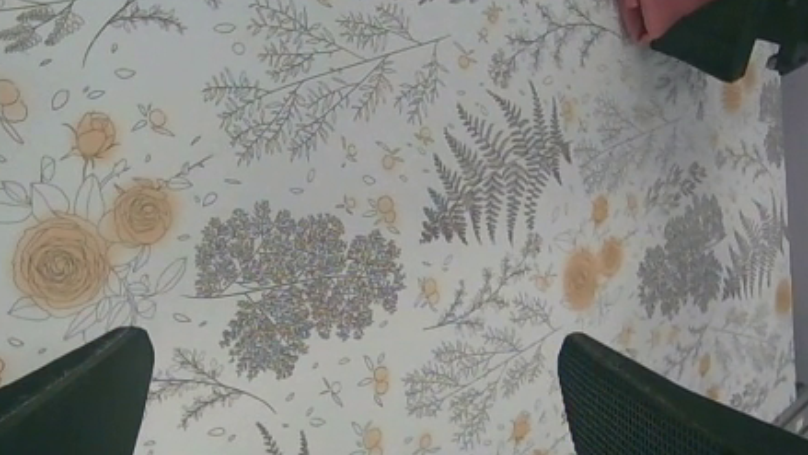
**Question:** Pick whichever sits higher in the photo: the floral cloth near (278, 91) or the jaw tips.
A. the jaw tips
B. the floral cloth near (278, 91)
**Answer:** B.

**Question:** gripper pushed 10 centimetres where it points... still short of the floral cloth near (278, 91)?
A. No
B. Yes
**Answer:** B.

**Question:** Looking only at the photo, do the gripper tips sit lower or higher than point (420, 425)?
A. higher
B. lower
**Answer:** A.

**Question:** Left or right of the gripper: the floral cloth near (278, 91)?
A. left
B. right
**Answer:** A.

